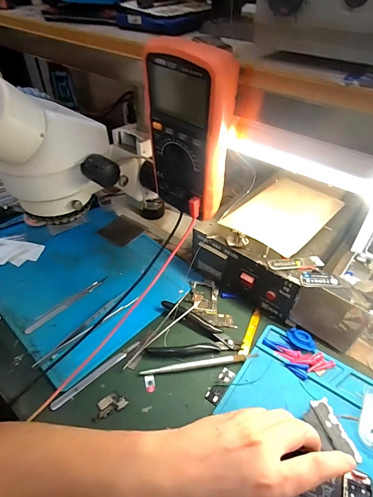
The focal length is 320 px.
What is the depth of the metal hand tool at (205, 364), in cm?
38.5
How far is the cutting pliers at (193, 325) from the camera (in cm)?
41.3
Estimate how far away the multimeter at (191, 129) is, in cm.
33.3
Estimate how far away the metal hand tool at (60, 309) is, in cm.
45.2
